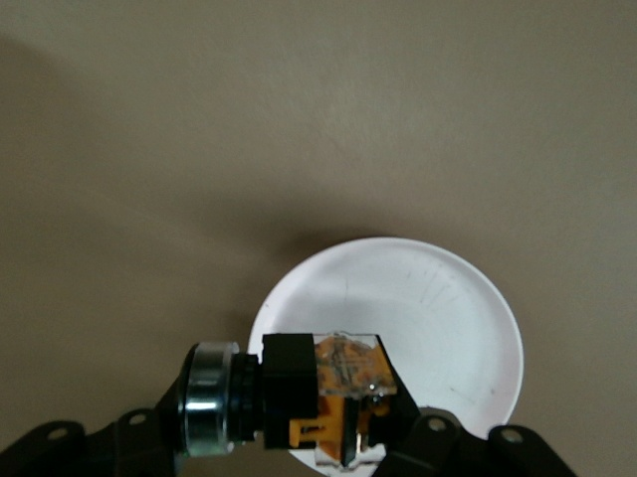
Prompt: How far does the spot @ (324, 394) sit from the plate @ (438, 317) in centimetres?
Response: 17.2 centimetres.

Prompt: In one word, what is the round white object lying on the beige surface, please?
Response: Plate

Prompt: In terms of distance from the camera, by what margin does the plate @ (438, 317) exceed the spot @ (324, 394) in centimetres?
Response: 15.2 centimetres.

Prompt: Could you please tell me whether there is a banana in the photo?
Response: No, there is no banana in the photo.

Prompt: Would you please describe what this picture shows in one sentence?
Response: A black gripper with a silvery cylinder and a clear and orange part is held above a round white plate on a plain beige surface.

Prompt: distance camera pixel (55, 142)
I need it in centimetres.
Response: 26.2 centimetres.

